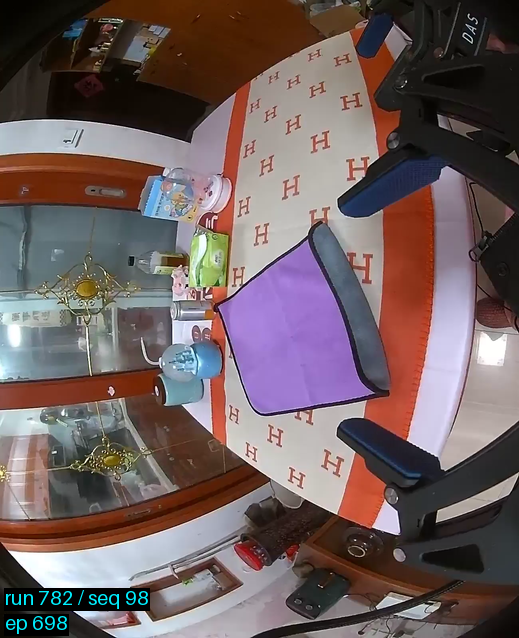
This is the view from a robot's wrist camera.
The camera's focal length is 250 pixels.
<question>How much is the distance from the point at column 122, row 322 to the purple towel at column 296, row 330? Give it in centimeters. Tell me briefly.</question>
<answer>I get 68 centimetres.</answer>
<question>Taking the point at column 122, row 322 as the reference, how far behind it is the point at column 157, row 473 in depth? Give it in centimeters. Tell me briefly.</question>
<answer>13 centimetres behind.</answer>
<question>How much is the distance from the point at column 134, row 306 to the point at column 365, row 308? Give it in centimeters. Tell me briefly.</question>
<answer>It's about 80 centimetres.</answer>
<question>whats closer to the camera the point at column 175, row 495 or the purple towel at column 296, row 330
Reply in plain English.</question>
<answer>The purple towel at column 296, row 330, by the look of it.</answer>
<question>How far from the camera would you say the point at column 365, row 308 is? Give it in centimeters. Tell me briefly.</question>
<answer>34 centimetres.</answer>
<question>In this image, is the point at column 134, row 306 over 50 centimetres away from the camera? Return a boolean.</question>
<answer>True</answer>
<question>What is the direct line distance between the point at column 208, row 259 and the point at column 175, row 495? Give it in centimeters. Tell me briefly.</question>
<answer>About 116 centimetres, straight-line.</answer>
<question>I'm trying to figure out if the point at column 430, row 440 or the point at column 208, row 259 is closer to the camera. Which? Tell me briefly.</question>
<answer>the point at column 430, row 440</answer>
